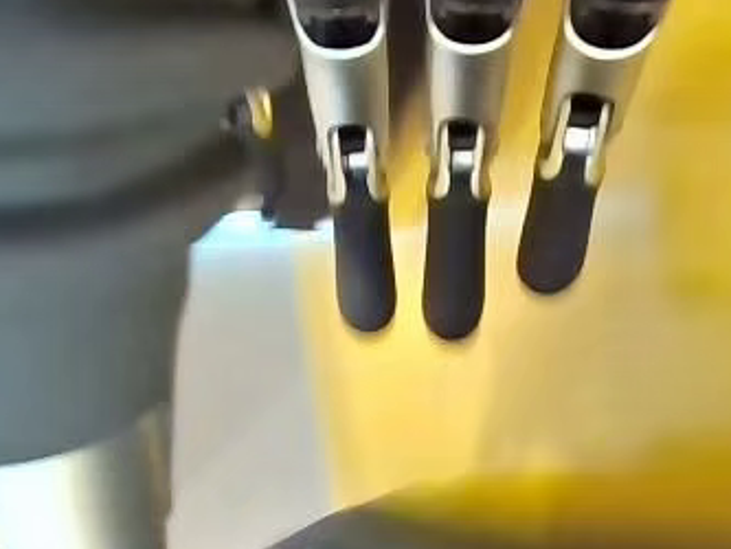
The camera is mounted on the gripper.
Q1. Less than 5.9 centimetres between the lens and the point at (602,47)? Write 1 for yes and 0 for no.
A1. 0

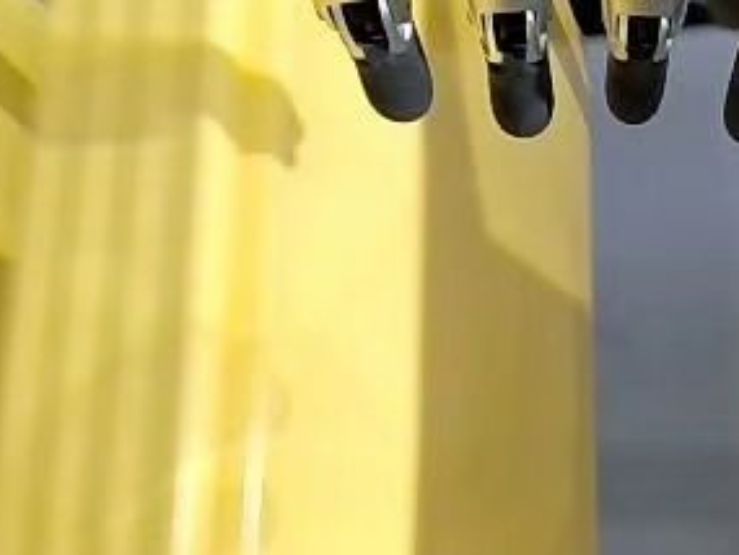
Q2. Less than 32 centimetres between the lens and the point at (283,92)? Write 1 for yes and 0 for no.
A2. 1

